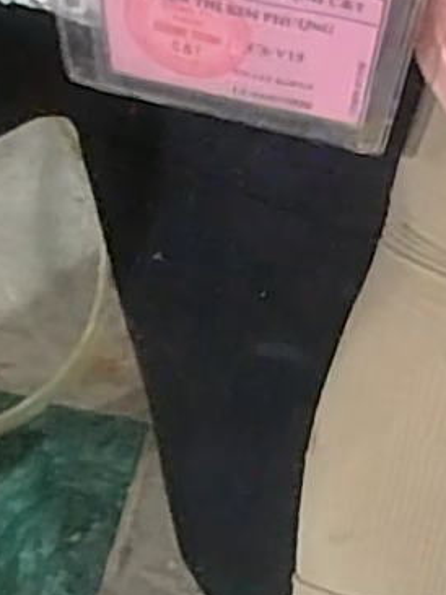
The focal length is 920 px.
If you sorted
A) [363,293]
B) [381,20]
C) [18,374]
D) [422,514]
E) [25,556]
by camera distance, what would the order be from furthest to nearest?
[18,374] → [25,556] → [363,293] → [422,514] → [381,20]

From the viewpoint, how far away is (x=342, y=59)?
0.250 m

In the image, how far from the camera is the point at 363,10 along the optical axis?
0.768 feet

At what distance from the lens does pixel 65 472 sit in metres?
0.609

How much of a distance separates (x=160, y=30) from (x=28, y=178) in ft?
1.593

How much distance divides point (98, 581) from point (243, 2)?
425 mm

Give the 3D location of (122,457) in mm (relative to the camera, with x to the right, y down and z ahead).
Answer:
(-67, 107, 619)

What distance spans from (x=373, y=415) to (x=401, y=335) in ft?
0.089

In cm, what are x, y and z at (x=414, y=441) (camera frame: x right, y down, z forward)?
(5.9, 4.5, 28.4)

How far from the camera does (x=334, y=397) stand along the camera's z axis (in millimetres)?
312

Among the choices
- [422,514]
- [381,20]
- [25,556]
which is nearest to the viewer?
[381,20]

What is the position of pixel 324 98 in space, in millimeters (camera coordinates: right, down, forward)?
(29, -57, 264)

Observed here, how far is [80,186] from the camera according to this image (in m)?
0.719

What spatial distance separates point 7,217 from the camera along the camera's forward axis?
0.715 metres

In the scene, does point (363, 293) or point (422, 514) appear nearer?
point (422, 514)

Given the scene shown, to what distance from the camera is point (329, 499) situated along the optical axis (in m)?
0.292

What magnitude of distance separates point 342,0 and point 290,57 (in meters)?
0.025

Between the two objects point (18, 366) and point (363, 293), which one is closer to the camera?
point (363, 293)

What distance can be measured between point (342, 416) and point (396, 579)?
0.176 feet

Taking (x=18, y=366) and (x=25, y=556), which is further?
(x=18, y=366)

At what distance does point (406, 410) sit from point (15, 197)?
49.9 cm

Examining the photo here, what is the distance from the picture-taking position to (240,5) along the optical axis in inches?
9.58

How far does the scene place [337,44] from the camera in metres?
0.246
